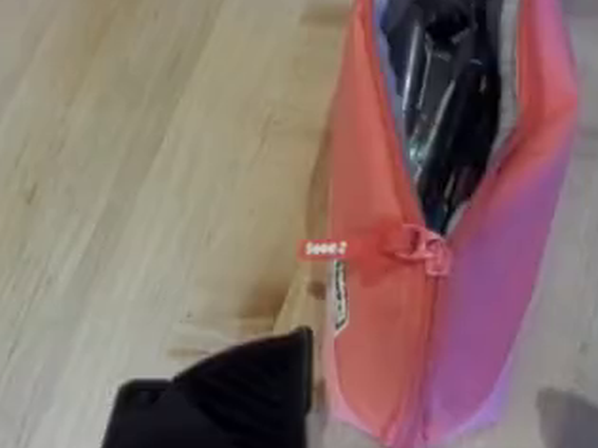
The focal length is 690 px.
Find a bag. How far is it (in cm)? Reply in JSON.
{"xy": [435, 270], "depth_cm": 23.5}
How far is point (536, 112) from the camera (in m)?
0.274
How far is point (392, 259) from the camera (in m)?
0.244
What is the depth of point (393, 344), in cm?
25.6
